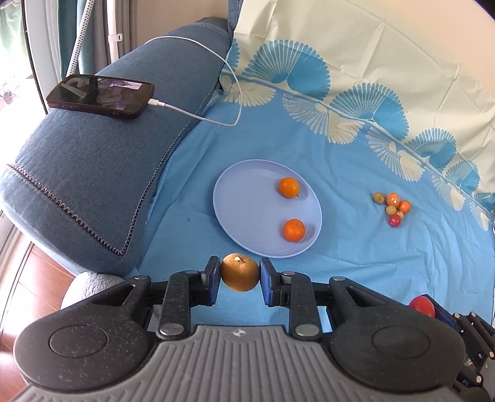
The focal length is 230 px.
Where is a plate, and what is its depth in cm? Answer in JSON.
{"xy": [251, 210], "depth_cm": 38.6}
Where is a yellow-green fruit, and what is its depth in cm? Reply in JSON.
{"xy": [239, 271], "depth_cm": 12.8}
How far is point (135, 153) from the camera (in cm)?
26.7
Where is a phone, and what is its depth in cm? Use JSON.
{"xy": [112, 96], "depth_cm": 24.0}
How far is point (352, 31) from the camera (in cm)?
43.2
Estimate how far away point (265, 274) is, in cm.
11.5
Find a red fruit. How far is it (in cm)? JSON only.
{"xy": [420, 303], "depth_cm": 13.9}
